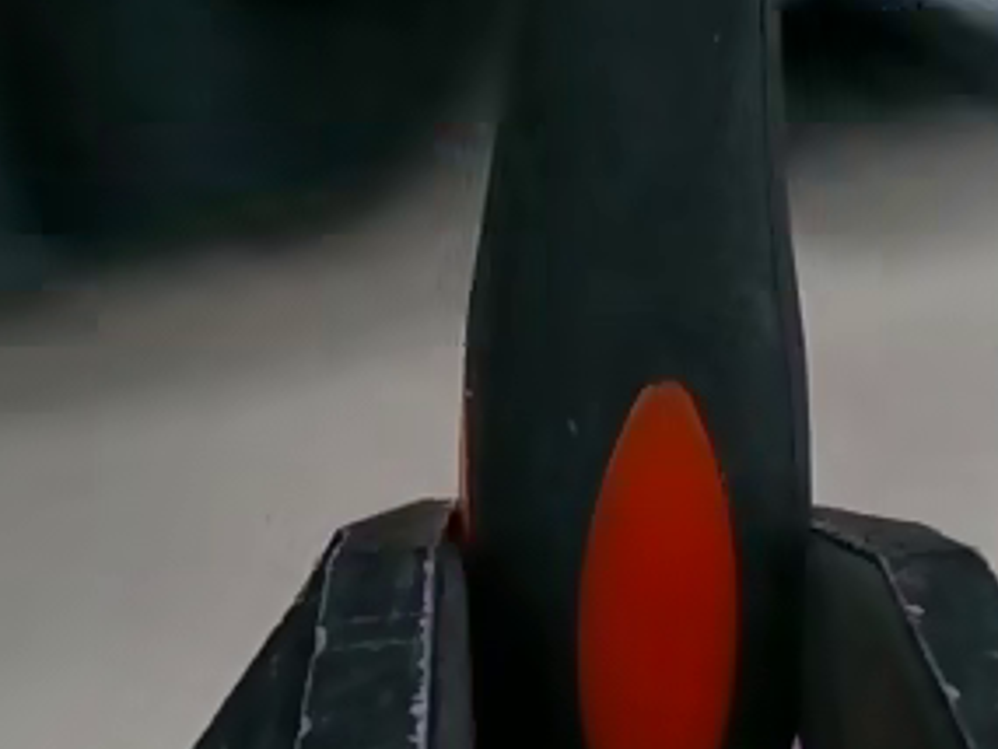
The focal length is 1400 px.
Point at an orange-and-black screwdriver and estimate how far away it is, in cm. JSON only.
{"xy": [635, 446], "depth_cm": 9.3}
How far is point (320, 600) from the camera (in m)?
0.084
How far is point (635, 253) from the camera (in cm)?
9.4
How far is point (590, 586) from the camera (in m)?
0.093
